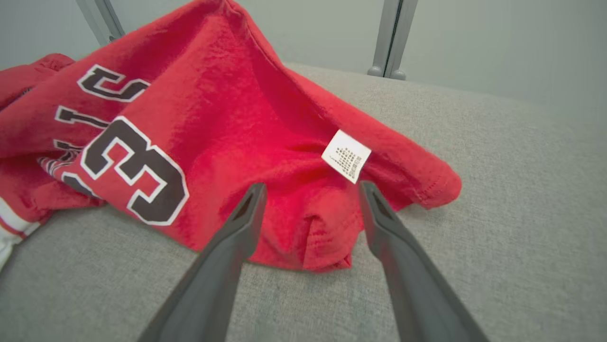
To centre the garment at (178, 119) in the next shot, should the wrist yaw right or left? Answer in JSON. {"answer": "left"}
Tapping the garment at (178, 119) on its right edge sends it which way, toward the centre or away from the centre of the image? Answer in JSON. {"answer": "away from the centre"}
